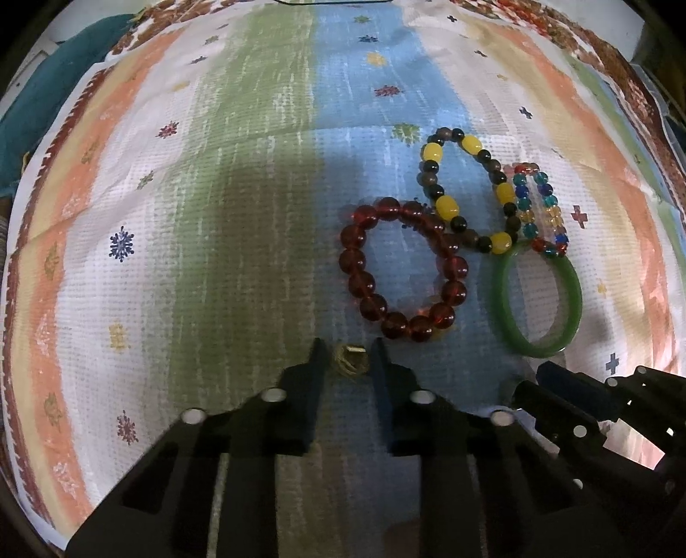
Input: Who's farther from the camera here, the spot at pixel (212,360) or the spot at pixel (292,144)? Answer in a sentence.
Output: Of the spot at pixel (212,360) and the spot at pixel (292,144), the more distant from the viewpoint is the spot at pixel (292,144).
Input: Tell me the distance from the camera to the spot at pixel (404,89). Answer in a sentence.
Output: Seen from the camera, the spot at pixel (404,89) lies at a depth of 6.5 inches.
Input: distance from camera to the spot at pixel (368,361)? Answer in a sentence.
Output: From the viewpoint of this photo, the spot at pixel (368,361) is 4.7 inches away.
Input: What's the camera's distance to the spot at pixel (488,151)? Answer in a sentence.
Output: Along the camera's viewing axis, the spot at pixel (488,151) is 5.7 inches out.
Input: How far is the spot at pixel (307,69) from where the picture was taken? Answer in a sentence.
Output: The spot at pixel (307,69) lies at roughly 6.7 inches from the camera.
Input: distance camera the spot at pixel (469,90)
Answer in a sentence.
Output: In this image, the depth of the spot at pixel (469,90) is roughly 6.6 inches.
